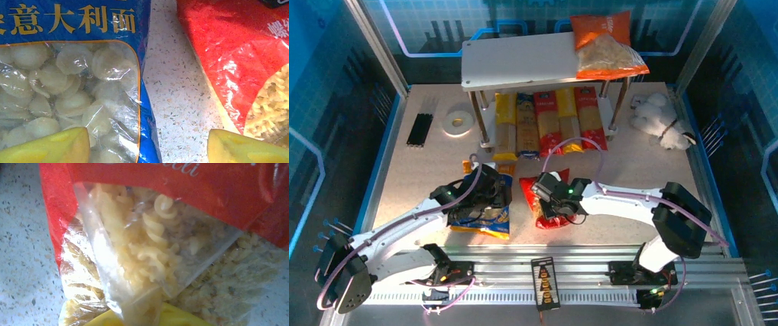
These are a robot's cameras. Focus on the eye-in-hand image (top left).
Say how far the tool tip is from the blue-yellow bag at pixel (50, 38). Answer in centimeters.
Roughly 7.7 cm.
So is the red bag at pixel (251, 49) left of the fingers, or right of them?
Right, as far as I can tell.
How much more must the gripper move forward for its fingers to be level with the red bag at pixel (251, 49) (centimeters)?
7.7 cm or so.
